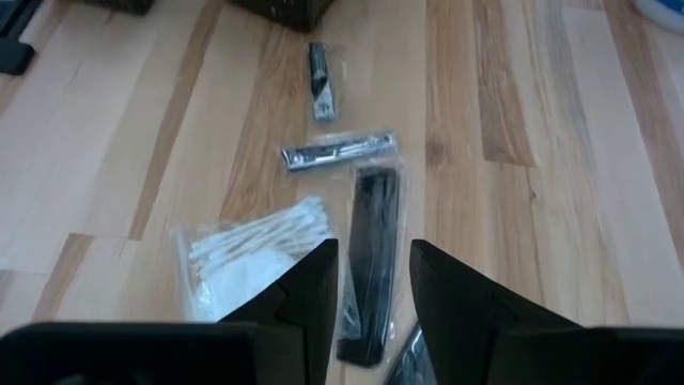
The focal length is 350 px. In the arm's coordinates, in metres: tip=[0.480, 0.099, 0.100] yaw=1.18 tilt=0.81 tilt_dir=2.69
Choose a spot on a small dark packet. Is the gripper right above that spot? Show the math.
Small dark packet: at (320, 79)
Where the gripper would land: (347, 303)
Offset right in the image ≈ -0.022 m
Offset up in the image ≈ 0.165 m
Image right, in the arm's axes = (cos(yaw), sin(yaw)) = (cos(1.18), sin(1.18)) = (0.381, 0.925)
Image up, in the arm's axes = (-sin(yaw), cos(yaw)) = (-0.925, 0.381)
Move = offset right × image right + offset up × image up = -0.022 × (0.381, 0.925) + 0.165 × (-0.925, 0.381) = (-0.161, 0.043) m
Goal = tip + move = (0.480, 0.099) + (-0.161, 0.043) = (0.319, 0.142) m
Length of the move = √((-0.161)² + 0.043²) = 0.167 m
Lined up (within 0.02 m)? 0.167 ≥ 0.02, so no
